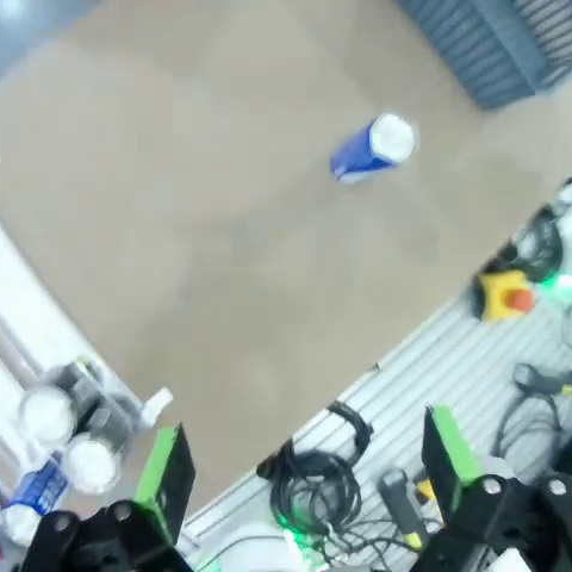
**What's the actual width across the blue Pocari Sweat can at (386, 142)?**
4.5 centimeters

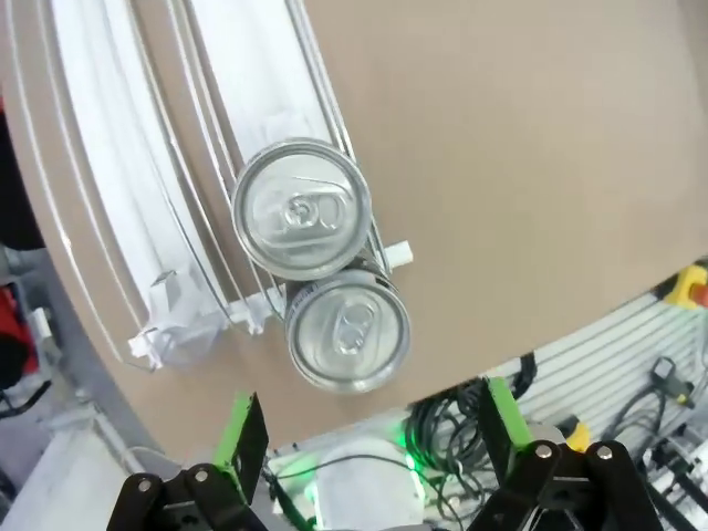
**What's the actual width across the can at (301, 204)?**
5.4 centimeters

